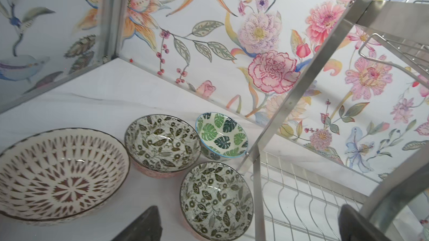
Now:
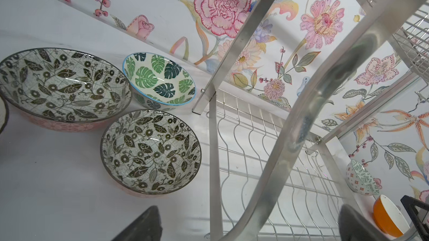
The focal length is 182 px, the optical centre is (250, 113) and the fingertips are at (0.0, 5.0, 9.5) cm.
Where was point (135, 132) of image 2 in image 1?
[201, 180]
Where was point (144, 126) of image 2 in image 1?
[208, 175]
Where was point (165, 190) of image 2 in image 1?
[222, 238]
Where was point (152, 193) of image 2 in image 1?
[213, 240]
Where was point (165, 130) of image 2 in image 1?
[223, 179]
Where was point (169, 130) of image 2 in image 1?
[227, 180]
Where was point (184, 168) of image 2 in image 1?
[238, 218]
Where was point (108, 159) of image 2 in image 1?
[183, 204]
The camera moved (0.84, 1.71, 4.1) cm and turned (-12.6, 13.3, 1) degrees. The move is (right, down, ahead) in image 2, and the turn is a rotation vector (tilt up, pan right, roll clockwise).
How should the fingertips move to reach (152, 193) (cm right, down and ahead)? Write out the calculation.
In image 1: (213, 240)
Lens distortion: small
With the camera's turn undone = (213, 240) rotated by (12.6, -13.3, -1) degrees = (175, 195)
Parallax in x = 175 - 152 = 23 px
Pixels from centre = 175 - 250 = -75 px
Depth = (focal length * move right - pixels from centre * move ahead) / parallax = (182 * 0.84 - (-75) * 4.1) / 23 = (152.88 - (-307.5)) / 23 = 460.38 / 23 = 20.0 cm
Right of the camera ~ -10.8 cm
Down from the camera ~ 8.3 cm
Offset = (right, down, depth) - fingertips = (-10.8, 8.3, 20.0) - (0.0, 5.0, 9.5) = (-10.8, 3.3, 10.5) cm
Between the fingers? no
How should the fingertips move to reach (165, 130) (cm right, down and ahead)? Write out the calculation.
In image 1: (223, 179)
Lens distortion: small
With the camera's turn undone = (223, 179) rotated by (12.6, -13.3, -1) degrees = (181, 140)
Parallax in x = 181 - 165 = 16 px
Pixels from centre = 181 - 250 = -69 px
Depth = (focal length * move right - pixels from centre * move ahead) / parallax = (182 * 0.84 - (-69) * 4.1) / 16 = (152.88 - (-282.9)) / 16 = 435.78 / 16 = 27.2 cm
Right of the camera = (x - centre x) * depth / focal length = (165 - 250) * 27.2 / 182 = -12.7 cm
Down from the camera = (y - centre y) * depth / focal length = (130 - 113) * 27.2 / 182 = 2.5 cm
Offset = (right, down, depth) - fingertips = (-12.7, 2.5, 27.2) - (0.0, 5.0, 9.5) = (-12.7, -2.5, 17.7) cm
Between the fingers? no
